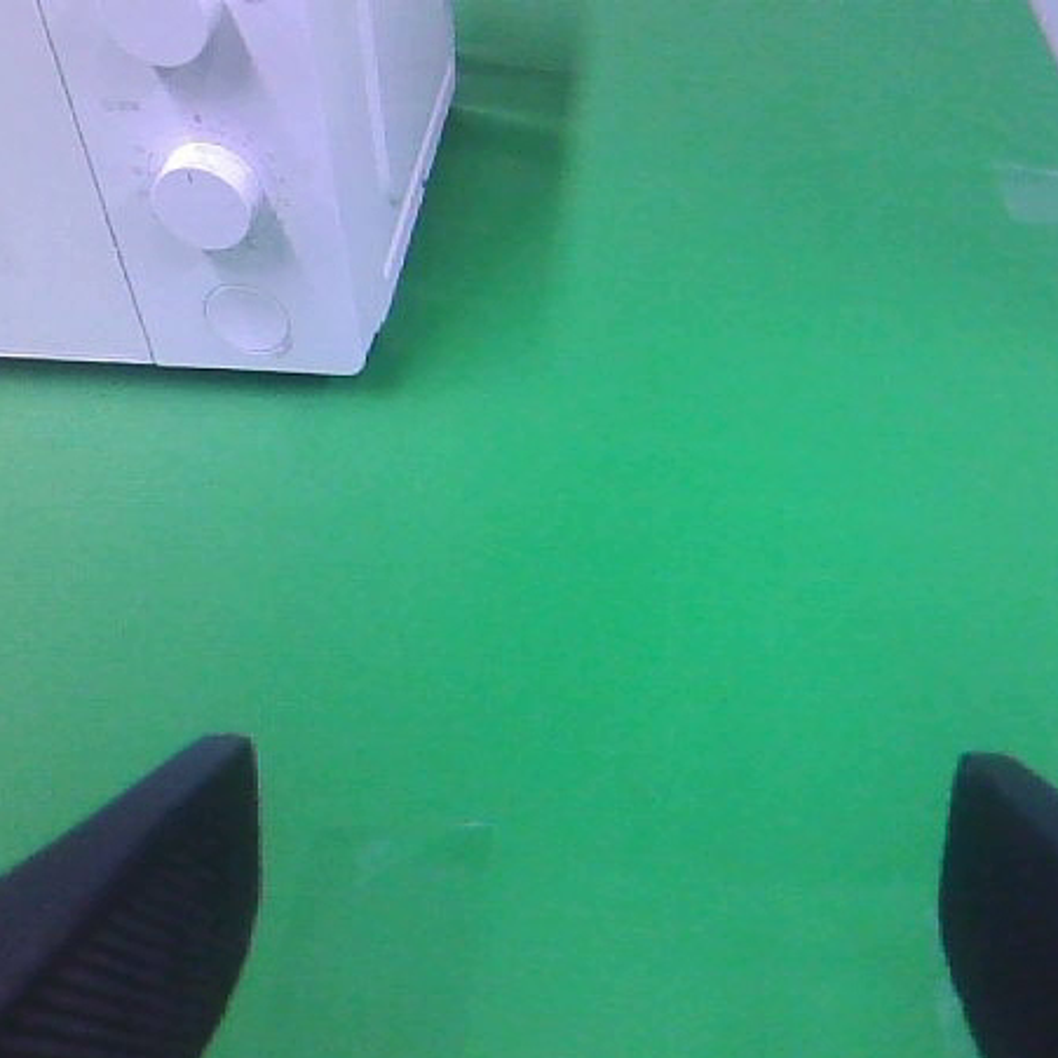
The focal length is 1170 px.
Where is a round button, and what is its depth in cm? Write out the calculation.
Pixel: (205, 198)
Edge pixels: (186, 239), (230, 151)
Size in pixels = sqrt((230 - 186)^2 + (239 - 151)^2) = 98 px
Physical size: about 3.7 cm
Depth = focal length * physical size / size in pixels = 1170 * 3.7 / 98 = 44.2 cm
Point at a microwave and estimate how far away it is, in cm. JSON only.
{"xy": [123, 181], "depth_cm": 44.8}
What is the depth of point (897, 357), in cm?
56.5
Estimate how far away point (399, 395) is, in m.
0.529
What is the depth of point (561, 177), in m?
0.657
